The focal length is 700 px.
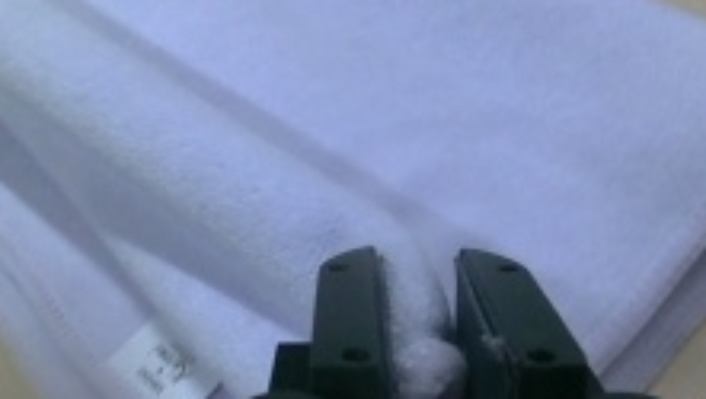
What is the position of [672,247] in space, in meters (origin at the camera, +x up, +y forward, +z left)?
(-0.010, 0.139, -0.064)

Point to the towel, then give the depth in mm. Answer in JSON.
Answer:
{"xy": [353, 75], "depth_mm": 217}

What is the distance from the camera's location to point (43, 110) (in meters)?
0.181

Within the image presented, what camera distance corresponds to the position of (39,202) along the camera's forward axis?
8.31 inches

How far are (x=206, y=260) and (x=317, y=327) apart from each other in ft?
0.278

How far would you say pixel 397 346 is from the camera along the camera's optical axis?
94 mm

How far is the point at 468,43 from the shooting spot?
0.213 meters

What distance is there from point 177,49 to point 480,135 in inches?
4.42

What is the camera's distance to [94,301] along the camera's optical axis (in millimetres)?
185

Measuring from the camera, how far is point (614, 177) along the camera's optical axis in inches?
6.53

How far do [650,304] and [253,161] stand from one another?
84 millimetres

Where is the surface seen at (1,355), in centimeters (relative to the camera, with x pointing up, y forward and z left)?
(-4.3, 18.9, 9.7)

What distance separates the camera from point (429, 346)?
9.2cm

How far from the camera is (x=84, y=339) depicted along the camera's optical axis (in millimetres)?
176

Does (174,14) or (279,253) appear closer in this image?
(279,253)

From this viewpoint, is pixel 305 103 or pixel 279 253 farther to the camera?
pixel 305 103

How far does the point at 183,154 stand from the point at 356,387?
9.3 centimetres

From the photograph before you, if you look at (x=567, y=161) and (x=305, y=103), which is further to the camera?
(x=305, y=103)
